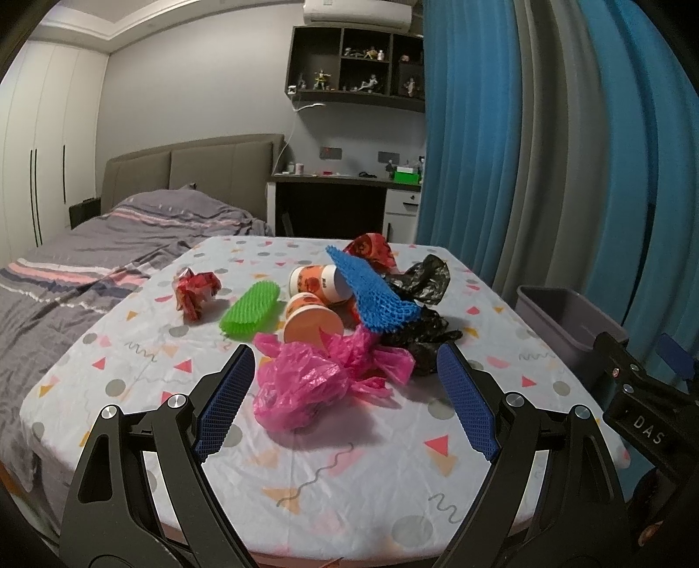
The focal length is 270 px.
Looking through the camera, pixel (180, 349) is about 0.301 metres away.
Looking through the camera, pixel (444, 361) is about 0.106 metres away.
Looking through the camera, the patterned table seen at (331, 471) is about 0.182 metres away.
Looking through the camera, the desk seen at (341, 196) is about 1.732 metres away.
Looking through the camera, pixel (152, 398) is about 0.214 metres away.
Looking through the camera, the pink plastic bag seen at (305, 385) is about 0.204 metres away.
